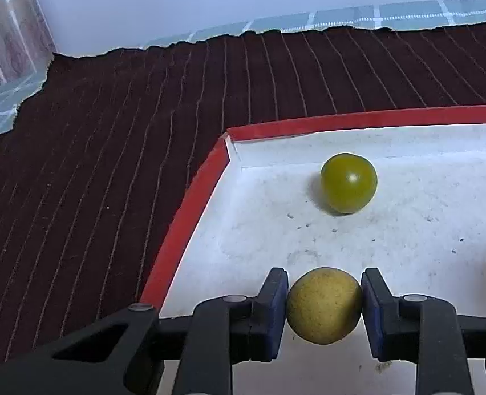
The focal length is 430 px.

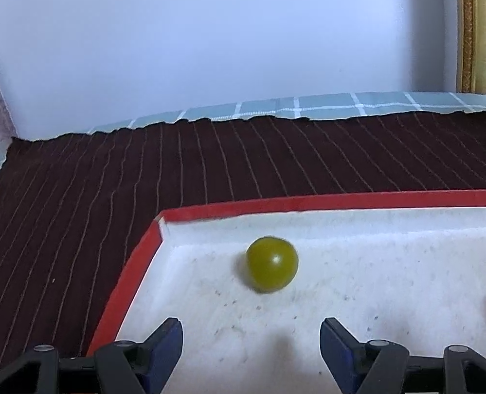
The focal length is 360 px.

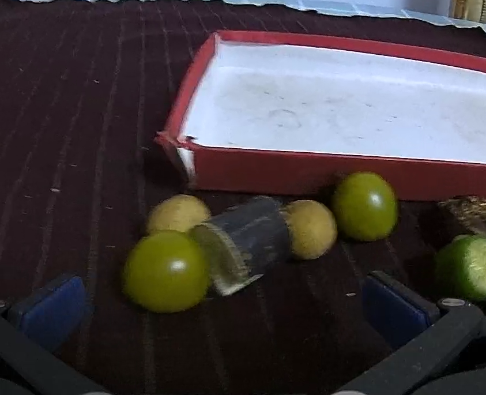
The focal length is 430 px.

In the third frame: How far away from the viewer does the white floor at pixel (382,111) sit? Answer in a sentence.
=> I'd say 322 mm.
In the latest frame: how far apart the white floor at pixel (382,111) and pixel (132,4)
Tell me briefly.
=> Somewhere around 425 mm.
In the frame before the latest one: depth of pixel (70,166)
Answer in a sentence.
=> It's about 458 mm away.
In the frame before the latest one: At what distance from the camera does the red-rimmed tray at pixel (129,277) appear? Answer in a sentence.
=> It's roughly 217 mm from the lens.
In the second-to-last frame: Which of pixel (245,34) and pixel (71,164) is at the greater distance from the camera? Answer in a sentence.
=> Pixel (245,34) is deeper.
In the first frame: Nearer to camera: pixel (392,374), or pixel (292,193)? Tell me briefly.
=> Pixel (392,374), I think.
